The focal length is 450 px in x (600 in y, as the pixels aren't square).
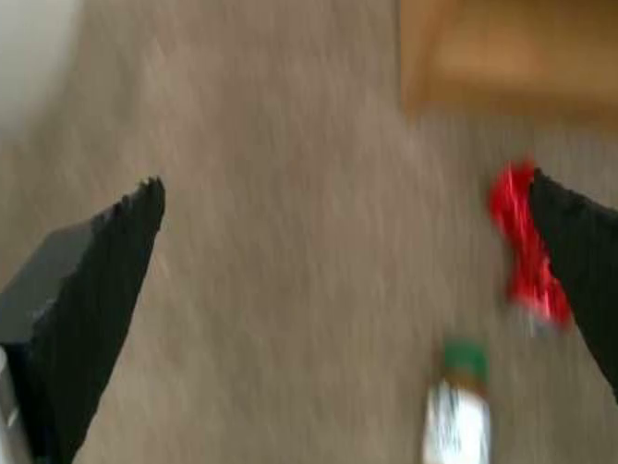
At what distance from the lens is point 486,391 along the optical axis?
1.454 feet

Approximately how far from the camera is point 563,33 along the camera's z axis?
0.48 metres

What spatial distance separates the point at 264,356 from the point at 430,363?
0.16 m

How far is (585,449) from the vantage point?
0.43 metres

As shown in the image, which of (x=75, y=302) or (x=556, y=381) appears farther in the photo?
(x=556, y=381)

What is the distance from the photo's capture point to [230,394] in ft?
1.40

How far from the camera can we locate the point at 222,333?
44.4cm

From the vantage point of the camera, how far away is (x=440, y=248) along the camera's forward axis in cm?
48.0

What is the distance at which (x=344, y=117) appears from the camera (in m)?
0.52

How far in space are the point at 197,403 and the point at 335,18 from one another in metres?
0.37

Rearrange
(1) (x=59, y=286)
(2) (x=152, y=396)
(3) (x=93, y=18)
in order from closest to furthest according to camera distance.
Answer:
(1) (x=59, y=286) → (2) (x=152, y=396) → (3) (x=93, y=18)

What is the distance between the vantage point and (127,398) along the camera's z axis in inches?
16.43

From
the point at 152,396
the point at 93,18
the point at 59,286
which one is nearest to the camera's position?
the point at 59,286

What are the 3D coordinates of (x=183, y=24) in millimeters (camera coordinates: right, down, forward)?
(-148, -184, 522)

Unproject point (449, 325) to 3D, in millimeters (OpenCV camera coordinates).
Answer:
(142, 71, 458)

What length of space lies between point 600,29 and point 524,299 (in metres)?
0.25

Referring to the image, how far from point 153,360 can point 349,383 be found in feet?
0.61

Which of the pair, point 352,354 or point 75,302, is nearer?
point 75,302

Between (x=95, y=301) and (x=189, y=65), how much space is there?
45.4 centimetres

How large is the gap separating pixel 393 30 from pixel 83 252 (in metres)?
0.53

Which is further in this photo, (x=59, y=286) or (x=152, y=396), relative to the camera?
(x=152, y=396)

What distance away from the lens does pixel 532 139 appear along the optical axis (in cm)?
51.7

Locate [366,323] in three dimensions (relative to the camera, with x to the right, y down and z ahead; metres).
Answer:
(0.058, 0.068, 0.456)
